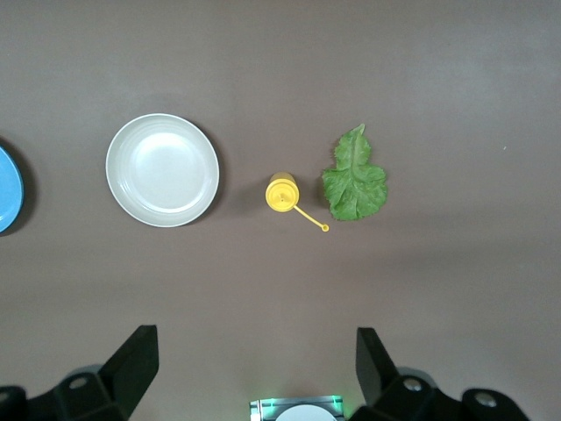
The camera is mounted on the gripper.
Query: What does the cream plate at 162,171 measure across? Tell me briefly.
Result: The breadth of the cream plate at 162,171 is about 19.9cm.
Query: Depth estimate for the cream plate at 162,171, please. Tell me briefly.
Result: The estimated depth of the cream plate at 162,171 from the camera is 60.9cm.
